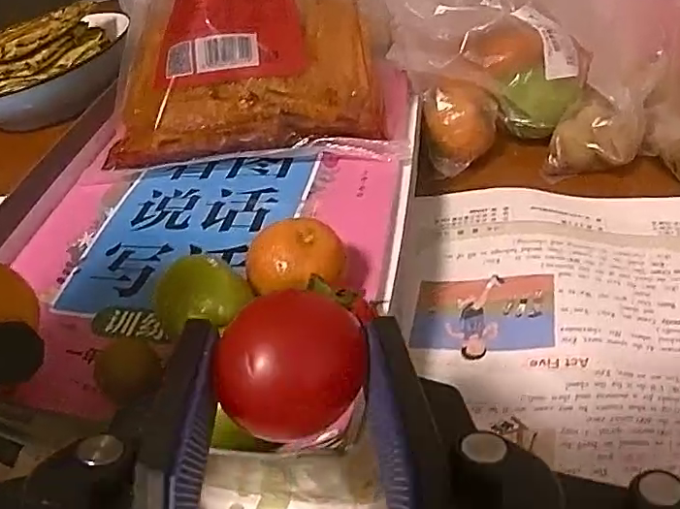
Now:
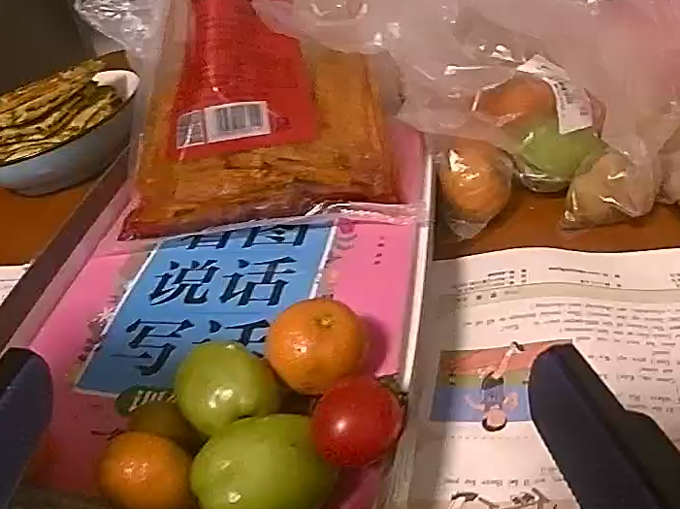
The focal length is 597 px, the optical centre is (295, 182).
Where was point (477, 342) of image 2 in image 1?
[458, 274]
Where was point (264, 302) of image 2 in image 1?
[245, 228]
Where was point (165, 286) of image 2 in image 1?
[146, 213]
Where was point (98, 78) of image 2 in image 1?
[88, 19]
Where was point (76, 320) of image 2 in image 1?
[55, 245]
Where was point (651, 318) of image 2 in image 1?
[632, 261]
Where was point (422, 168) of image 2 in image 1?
[408, 107]
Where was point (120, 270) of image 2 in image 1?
[102, 198]
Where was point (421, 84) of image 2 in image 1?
[411, 24]
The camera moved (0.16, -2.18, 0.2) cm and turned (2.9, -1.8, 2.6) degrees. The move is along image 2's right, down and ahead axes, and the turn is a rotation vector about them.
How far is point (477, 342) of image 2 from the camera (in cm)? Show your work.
Match in image 1: (458, 274)
Lens distortion: too large to triangulate
Estimated depth: about 26.0 cm
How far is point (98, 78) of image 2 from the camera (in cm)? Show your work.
Match in image 1: (88, 19)
Lens distortion: too large to triangulate
Estimated depth: about 60.2 cm
